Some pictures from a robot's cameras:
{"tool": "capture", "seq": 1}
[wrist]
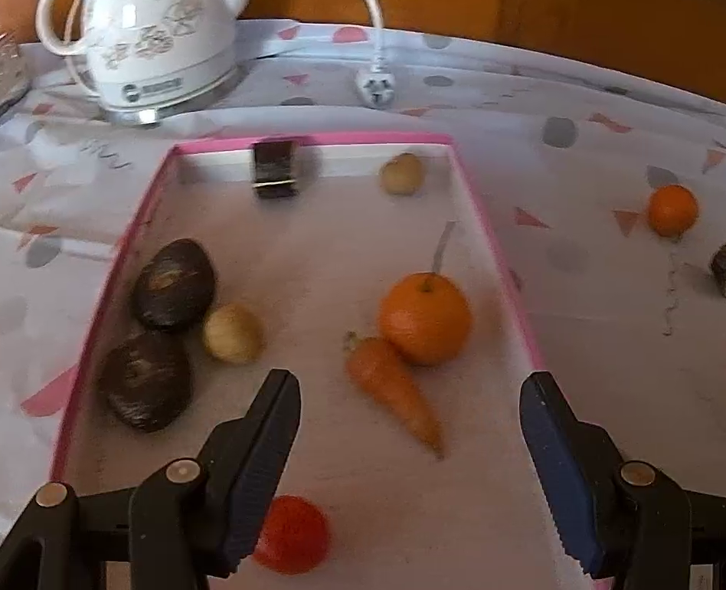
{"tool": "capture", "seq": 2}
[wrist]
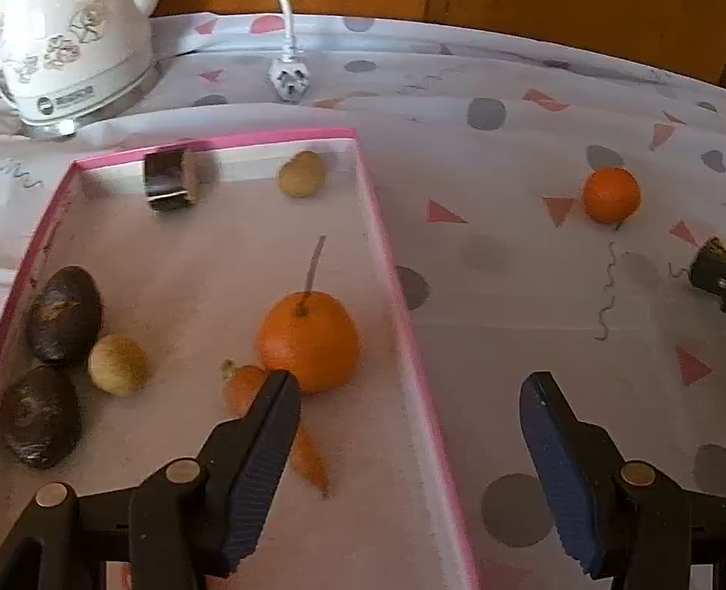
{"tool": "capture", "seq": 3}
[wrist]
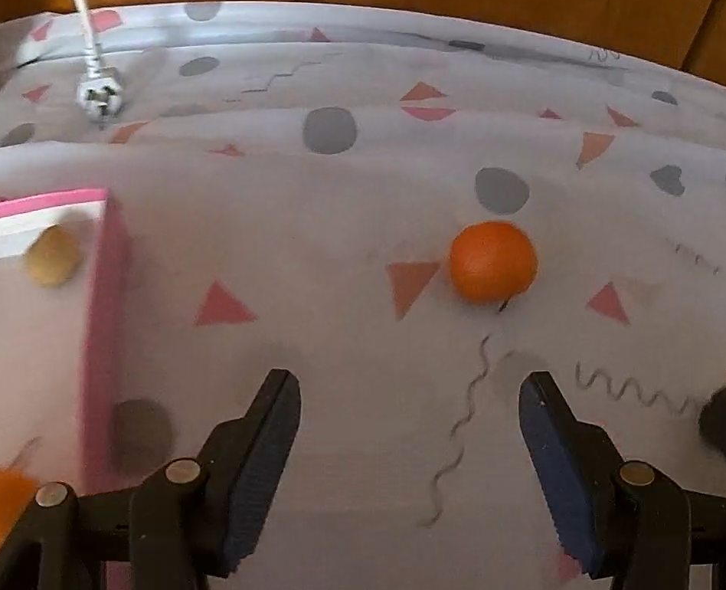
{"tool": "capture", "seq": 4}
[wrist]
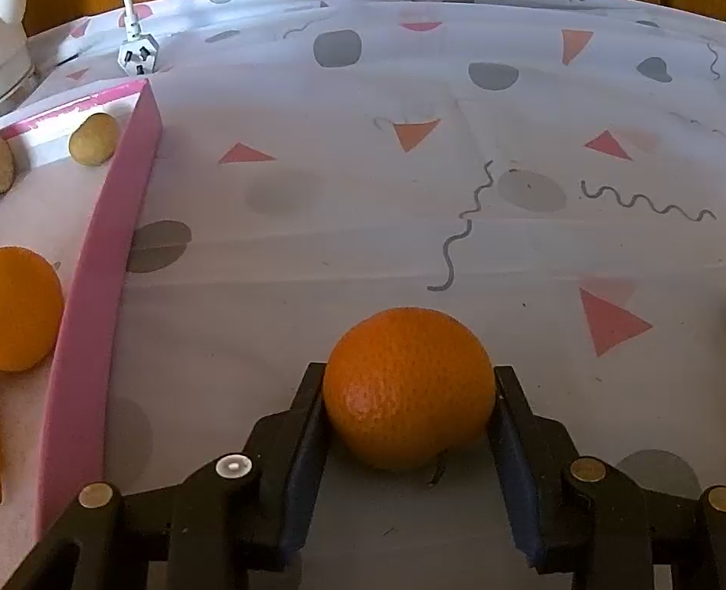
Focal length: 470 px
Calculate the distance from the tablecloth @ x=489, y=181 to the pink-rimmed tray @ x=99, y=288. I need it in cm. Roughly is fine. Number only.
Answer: 16
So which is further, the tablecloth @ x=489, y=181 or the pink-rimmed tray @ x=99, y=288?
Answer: tablecloth
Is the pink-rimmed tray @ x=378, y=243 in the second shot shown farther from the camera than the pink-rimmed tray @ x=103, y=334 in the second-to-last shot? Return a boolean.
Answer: true
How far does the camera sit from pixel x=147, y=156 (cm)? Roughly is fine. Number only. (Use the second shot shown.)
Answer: 24
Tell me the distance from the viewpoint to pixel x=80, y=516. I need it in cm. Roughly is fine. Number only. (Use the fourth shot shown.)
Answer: 6
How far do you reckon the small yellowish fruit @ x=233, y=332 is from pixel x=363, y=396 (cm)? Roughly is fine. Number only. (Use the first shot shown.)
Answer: 6
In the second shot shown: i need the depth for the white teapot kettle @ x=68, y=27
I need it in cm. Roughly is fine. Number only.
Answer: 27
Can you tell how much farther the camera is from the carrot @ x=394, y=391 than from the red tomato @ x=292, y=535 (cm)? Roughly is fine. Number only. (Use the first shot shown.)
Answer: 5
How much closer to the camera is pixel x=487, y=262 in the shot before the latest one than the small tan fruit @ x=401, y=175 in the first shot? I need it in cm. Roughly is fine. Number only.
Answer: 9
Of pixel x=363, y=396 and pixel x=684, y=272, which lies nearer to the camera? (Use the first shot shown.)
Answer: pixel x=363, y=396
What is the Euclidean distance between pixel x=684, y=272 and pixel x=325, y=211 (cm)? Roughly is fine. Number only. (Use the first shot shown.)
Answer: 24
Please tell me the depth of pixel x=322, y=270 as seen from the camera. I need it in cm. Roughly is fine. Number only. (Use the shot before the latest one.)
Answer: 21
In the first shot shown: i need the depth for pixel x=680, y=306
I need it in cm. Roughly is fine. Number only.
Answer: 24
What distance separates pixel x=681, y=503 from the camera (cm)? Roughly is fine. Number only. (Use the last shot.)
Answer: 6
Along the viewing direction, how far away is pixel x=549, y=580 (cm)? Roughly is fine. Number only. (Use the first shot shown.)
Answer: 14
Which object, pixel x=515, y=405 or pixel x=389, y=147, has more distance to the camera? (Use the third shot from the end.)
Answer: pixel x=389, y=147
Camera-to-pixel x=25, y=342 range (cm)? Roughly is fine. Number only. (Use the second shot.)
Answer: 19
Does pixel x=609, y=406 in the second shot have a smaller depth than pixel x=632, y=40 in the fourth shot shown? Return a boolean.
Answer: true
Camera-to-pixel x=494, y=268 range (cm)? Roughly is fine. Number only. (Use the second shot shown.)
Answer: 25
